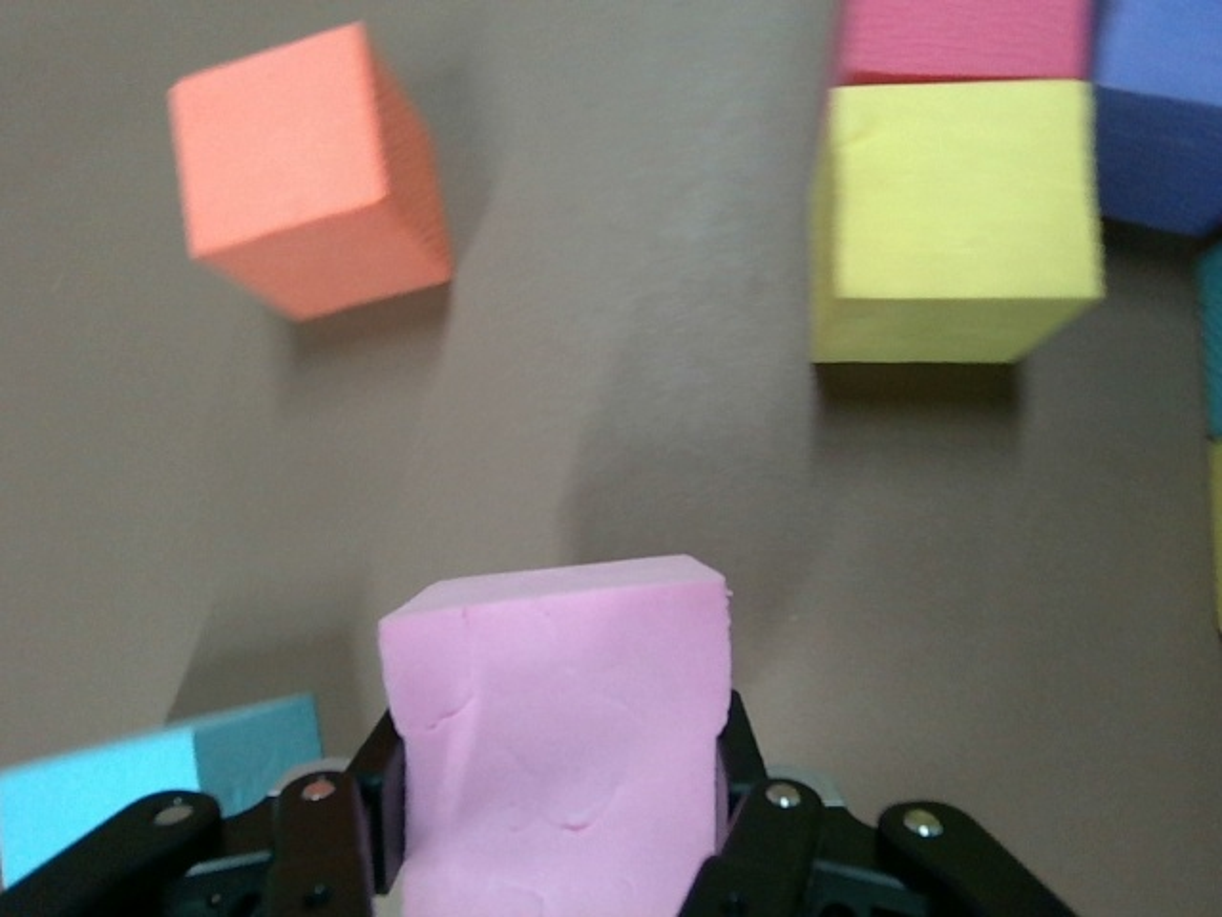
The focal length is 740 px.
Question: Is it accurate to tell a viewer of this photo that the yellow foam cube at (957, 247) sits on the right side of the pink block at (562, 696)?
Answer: yes

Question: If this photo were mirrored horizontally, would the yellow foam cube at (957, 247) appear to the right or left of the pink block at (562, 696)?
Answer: left

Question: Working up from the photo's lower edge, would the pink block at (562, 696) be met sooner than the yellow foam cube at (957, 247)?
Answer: yes

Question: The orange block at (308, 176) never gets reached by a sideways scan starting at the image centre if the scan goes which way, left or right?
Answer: right

